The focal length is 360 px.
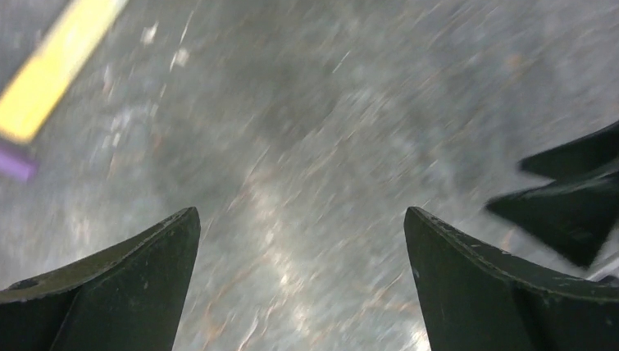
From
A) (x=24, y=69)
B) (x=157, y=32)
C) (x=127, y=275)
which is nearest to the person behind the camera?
(x=127, y=275)

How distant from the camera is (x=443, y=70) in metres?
0.339

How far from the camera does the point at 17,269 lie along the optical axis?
0.214m

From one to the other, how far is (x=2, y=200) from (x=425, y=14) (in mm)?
359

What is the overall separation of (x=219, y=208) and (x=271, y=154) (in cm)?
5.7

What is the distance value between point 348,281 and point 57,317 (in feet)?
0.850

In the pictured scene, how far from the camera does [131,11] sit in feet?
0.775

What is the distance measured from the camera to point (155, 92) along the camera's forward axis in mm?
242

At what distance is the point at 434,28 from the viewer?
334mm

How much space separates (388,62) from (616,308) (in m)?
0.292

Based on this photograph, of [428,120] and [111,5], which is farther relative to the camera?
[428,120]

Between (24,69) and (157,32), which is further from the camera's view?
(157,32)

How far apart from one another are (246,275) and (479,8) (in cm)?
34.0

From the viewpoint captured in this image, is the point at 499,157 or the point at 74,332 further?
the point at 499,157

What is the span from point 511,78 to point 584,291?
370 millimetres

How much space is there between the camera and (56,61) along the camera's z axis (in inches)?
8.24

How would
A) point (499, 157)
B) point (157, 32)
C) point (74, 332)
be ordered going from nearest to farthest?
point (74, 332) → point (157, 32) → point (499, 157)

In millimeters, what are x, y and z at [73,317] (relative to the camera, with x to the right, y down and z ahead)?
(-46, 28, 68)

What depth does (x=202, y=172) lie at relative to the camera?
0.256 meters

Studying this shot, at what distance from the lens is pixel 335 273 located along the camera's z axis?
0.298 meters

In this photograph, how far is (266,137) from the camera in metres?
0.273

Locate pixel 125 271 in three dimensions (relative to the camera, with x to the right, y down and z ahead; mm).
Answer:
(-46, 24, 87)

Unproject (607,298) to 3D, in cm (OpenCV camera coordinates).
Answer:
(4.8, 2.0, 5.7)
